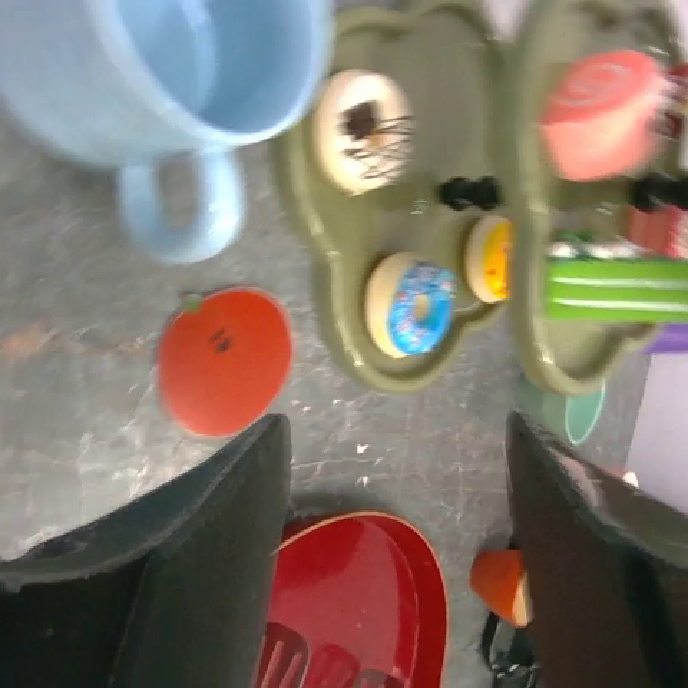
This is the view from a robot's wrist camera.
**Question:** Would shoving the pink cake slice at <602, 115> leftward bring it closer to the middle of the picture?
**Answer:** yes

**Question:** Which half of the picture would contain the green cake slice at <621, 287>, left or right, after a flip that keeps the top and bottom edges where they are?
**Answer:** left

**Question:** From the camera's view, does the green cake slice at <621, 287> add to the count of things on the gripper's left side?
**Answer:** no

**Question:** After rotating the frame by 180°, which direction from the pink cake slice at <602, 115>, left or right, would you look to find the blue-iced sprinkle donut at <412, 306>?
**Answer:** right

